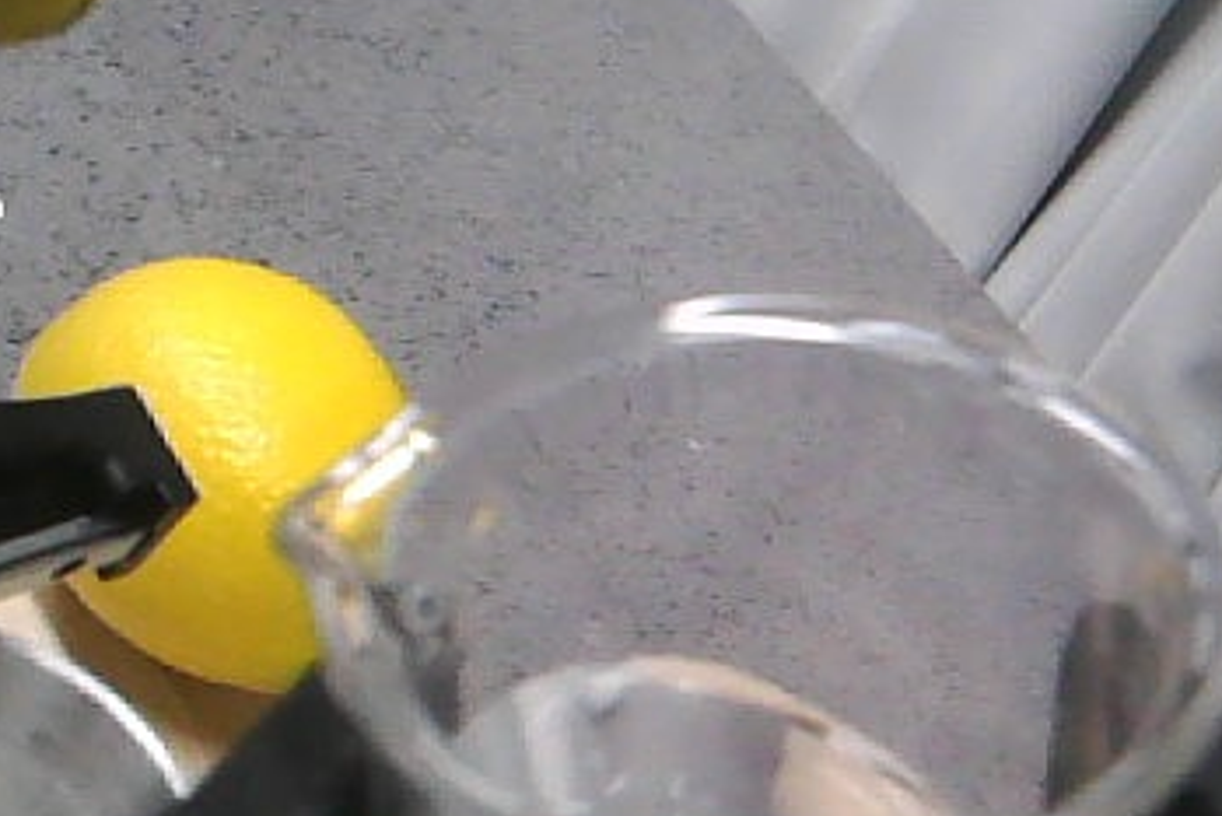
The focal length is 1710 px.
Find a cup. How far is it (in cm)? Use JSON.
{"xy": [782, 653], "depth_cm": 12.4}
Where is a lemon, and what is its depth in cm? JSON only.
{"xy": [260, 379], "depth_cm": 29.4}
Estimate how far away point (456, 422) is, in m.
0.109
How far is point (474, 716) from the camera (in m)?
0.116
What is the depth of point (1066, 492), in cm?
10.8
